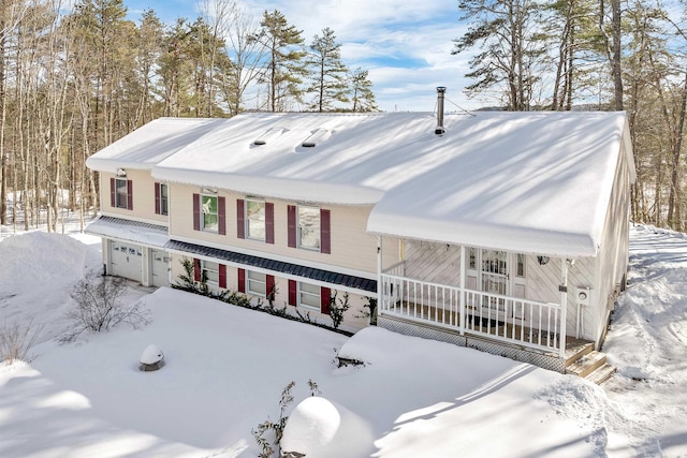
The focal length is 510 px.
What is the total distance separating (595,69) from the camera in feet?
88.6

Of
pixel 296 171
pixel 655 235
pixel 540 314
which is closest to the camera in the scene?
pixel 540 314

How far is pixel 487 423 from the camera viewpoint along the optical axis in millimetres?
7992

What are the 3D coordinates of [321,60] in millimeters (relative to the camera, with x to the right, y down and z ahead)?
(-1656, -12679, 38344)

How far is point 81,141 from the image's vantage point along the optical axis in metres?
42.2

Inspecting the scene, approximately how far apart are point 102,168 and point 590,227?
59.6ft

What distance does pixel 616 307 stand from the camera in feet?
46.3

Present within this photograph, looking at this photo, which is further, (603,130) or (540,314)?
(603,130)

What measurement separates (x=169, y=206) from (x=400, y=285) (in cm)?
970

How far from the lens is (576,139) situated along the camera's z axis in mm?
11703

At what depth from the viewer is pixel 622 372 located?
10.2 metres

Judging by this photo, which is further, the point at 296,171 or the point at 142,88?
the point at 142,88

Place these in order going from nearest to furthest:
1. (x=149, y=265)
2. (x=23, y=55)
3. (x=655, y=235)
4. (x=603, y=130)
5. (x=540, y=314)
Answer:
1. (x=540, y=314)
2. (x=603, y=130)
3. (x=149, y=265)
4. (x=655, y=235)
5. (x=23, y=55)

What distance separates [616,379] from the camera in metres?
9.98

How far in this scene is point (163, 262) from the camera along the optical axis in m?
19.1

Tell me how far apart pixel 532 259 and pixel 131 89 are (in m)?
37.6

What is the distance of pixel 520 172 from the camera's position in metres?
11.1

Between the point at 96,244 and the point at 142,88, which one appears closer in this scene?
the point at 96,244

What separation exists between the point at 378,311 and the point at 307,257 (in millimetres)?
3233

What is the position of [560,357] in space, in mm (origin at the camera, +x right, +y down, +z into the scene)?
(4012, 2377, 9406)

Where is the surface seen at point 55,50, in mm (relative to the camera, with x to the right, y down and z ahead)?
(-16877, -10434, 29844)

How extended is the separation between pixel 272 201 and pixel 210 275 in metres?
3.84

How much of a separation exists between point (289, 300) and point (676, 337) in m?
9.75
